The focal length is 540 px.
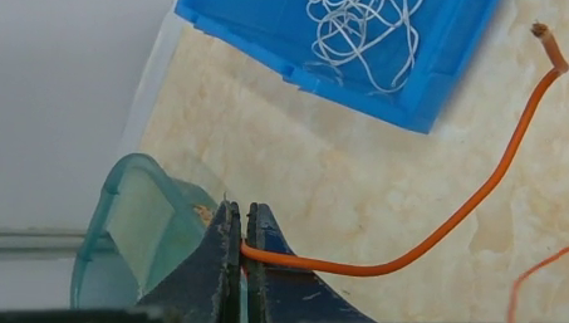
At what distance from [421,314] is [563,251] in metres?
0.111

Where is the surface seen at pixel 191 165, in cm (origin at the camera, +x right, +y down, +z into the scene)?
(-11.0, 0.4, 63.6)

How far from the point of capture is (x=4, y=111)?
63.8 centimetres

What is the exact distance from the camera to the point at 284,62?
1.225 feet

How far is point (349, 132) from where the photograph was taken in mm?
473

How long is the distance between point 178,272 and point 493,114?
1.106 feet

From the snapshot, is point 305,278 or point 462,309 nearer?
point 305,278

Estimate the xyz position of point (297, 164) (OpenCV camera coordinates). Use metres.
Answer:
(0.011, 0.002, 0.515)

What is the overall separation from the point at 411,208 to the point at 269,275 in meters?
0.346

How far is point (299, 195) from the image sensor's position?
50.7 cm

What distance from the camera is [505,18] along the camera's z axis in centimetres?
38.4

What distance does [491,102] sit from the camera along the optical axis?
0.386 m

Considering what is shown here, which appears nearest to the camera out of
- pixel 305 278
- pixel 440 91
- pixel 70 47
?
pixel 305 278

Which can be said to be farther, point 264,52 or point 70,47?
point 70,47

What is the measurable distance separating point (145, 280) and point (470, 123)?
45.6cm

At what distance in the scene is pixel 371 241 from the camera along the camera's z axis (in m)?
0.448

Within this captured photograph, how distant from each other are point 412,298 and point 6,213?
555 millimetres

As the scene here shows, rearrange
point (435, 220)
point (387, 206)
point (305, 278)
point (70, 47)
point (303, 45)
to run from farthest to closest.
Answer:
1. point (70, 47)
2. point (303, 45)
3. point (387, 206)
4. point (435, 220)
5. point (305, 278)

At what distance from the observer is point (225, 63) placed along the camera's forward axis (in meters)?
0.608

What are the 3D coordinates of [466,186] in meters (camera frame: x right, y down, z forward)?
(0.128, 0.017, 0.394)

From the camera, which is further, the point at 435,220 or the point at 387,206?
the point at 387,206

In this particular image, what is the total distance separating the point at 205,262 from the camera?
9.8 centimetres

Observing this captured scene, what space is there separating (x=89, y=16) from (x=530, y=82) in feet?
1.641
